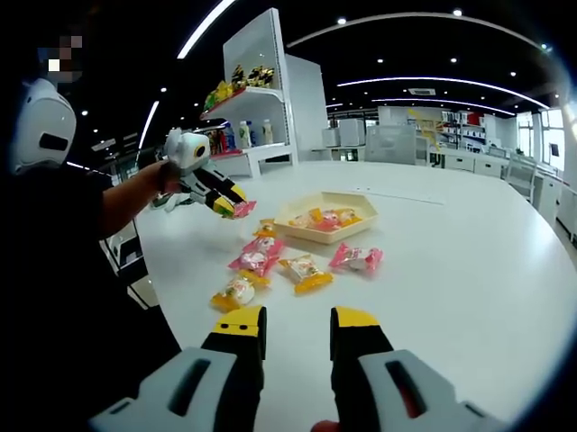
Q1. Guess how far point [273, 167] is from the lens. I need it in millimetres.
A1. 1278 mm, roughly.

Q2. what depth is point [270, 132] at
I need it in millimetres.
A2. The depth is 1168 mm.

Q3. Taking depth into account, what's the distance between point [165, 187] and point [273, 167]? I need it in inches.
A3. 39.1 in

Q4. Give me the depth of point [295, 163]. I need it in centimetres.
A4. Roughly 126.6 cm.

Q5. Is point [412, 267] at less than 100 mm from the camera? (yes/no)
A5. No

